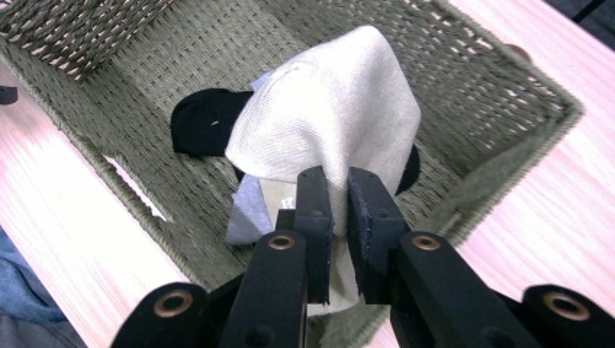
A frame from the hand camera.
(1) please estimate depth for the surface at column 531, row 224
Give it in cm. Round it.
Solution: Roughly 30 cm
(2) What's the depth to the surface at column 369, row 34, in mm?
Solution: Roughly 136 mm
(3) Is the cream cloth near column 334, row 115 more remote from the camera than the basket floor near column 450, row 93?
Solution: No
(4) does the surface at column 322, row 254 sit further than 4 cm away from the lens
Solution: Yes
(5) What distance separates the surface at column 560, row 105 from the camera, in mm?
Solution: Roughly 207 mm
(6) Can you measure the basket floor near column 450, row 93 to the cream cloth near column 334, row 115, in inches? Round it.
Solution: Roughly 9 in
